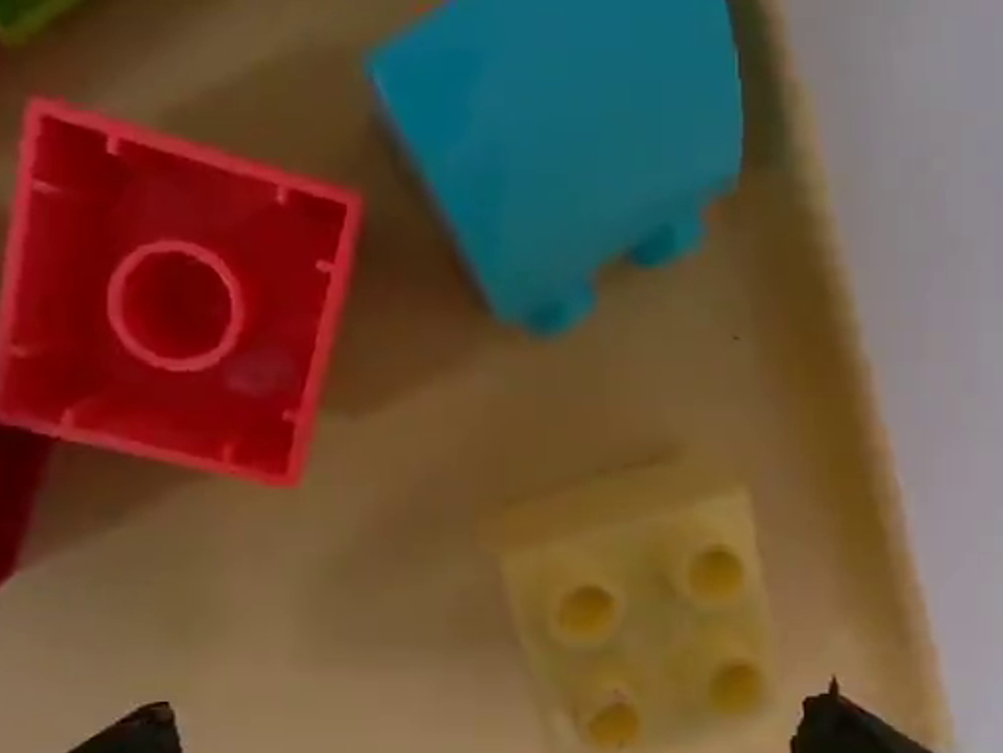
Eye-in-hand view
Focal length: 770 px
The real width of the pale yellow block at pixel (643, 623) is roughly 3.2 cm.
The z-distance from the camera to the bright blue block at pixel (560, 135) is 7.4 cm.
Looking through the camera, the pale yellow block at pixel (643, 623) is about 9.9 cm away.
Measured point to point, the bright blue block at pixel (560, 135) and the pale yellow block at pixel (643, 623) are 5.9 cm apart.
